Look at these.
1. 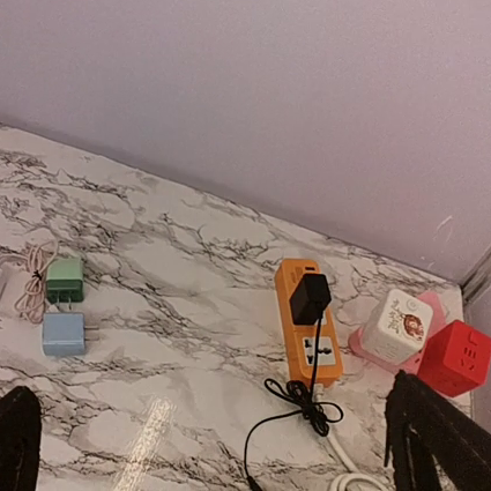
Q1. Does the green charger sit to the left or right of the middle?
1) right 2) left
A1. 2

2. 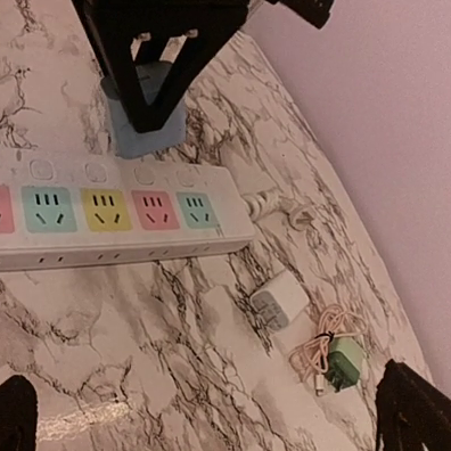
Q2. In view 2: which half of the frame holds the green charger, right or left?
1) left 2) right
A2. 2

